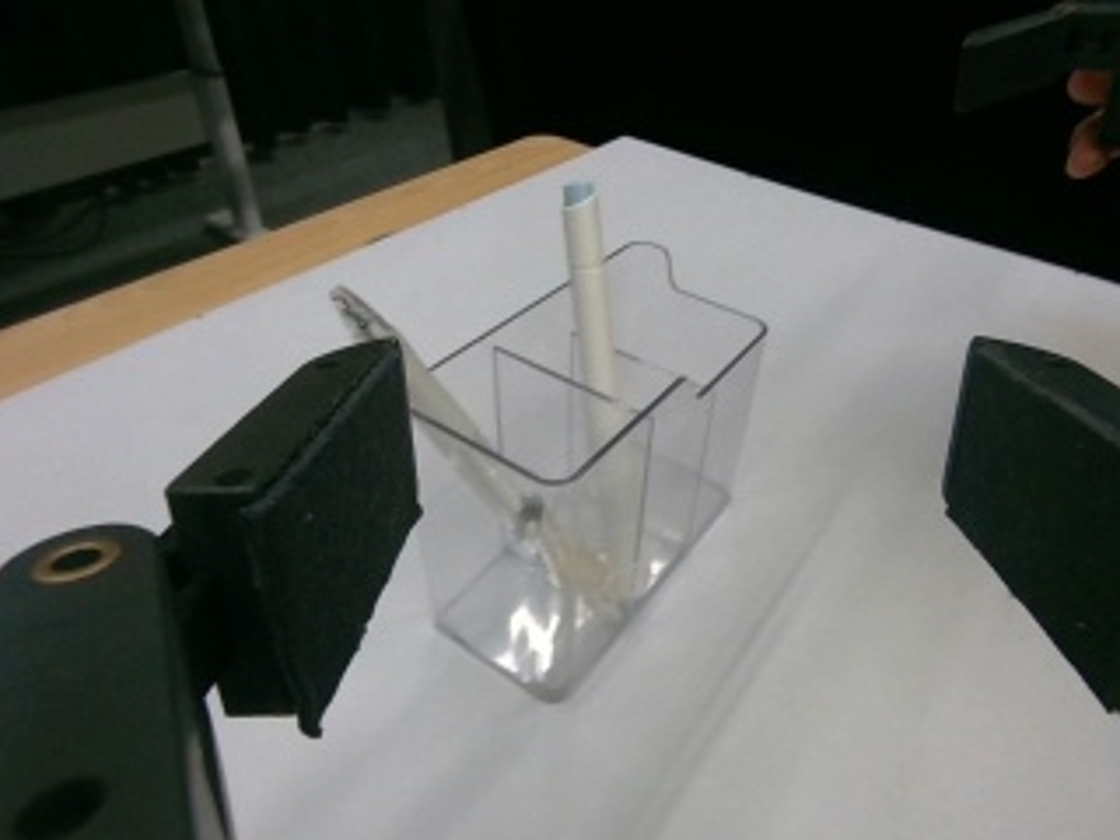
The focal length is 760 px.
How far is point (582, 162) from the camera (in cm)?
62.8
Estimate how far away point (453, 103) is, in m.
1.481
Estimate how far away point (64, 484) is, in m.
0.313
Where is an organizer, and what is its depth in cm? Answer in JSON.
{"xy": [575, 491], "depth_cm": 19.3}
